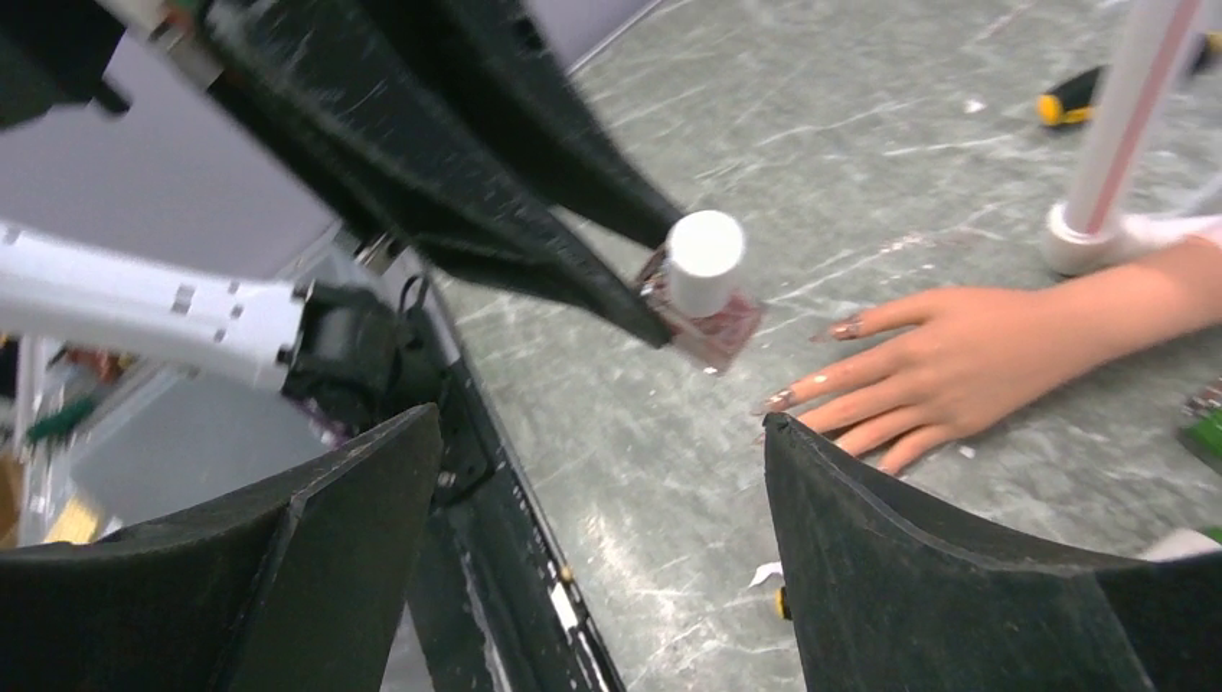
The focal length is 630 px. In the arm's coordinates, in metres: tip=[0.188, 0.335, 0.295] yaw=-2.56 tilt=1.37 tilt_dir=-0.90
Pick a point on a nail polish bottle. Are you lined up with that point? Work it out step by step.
Nail polish bottle: at (689, 287)
Where the gripper would land if lowered straight down: (808, 570)
Gap right in the picture: about 0.027 m (as if seen from straight overhead; perspective puts the point's pixel left of the landing spot)
Gap up in the picture: about 0.025 m
Picture right, in the arm's axes = (cos(yaw), sin(yaw)) = (cos(-2.56), sin(-2.56)) = (-0.836, -0.549)
Picture up, in the arm's axes = (-sin(yaw), cos(yaw)) = (0.549, -0.836)
Move = gap right * picture right + gap up * picture up = 0.027 * (-0.836, -0.549) + 0.025 * (0.549, -0.836) = (-0.009, -0.036) m
Target = tip + move = (0.188, 0.335) + (-0.009, -0.036) = (0.179, 0.299) m
Length of the move = sqrt((-0.009)^2 + (-0.036)^2) = 0.037 m
Lined up (within 0.02 m)? 0.037 >= 0.02, so no
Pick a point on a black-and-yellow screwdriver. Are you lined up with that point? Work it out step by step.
Black-and-yellow screwdriver: at (1062, 107)
Where the gripper would land if lowered straight down: (808, 570)
Gap right in the picture: about 0.205 m
Gap up in the picture: about 0.271 m
Picture right, in the arm's axes = (cos(yaw), sin(yaw)) = (cos(-2.56), sin(-2.56)) = (-0.836, -0.549)
Picture up, in the arm's axes = (-sin(yaw), cos(yaw)) = (0.549, -0.836)
Move = gap right * picture right + gap up * picture up = 0.205 * (-0.836, -0.549) + 0.271 * (0.549, -0.836) = (-0.023, -0.339) m
Target = tip + move = (0.188, 0.335) + (-0.023, -0.339) = (0.165, -0.004) m
Length of the move = sqrt((-0.023)^2 + (-0.339)^2) = 0.340 m
Lined up (within 0.02 m)? 0.340 >= 0.02, so no
